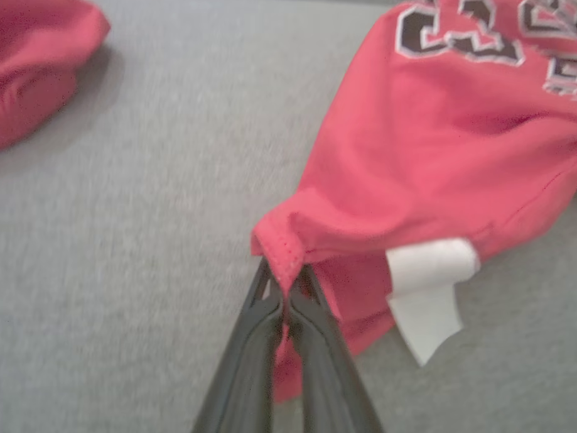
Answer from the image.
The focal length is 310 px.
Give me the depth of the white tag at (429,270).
10 cm

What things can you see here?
Red fabric, a white tag, a dark gripper, a grey surface

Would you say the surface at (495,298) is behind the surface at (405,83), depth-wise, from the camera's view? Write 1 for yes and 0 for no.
0

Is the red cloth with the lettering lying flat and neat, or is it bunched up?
Bunched up

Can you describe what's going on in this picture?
A dark gripper at the bottom of the view is pinching the edge of a red piece of fabric lying on a grey surface. The fabric has white lettering with dark outlines near the top right and a white tag near the gripper. Another bit of red fabric shows in the upper left corner.

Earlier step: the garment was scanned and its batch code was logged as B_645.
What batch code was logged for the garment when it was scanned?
B_645

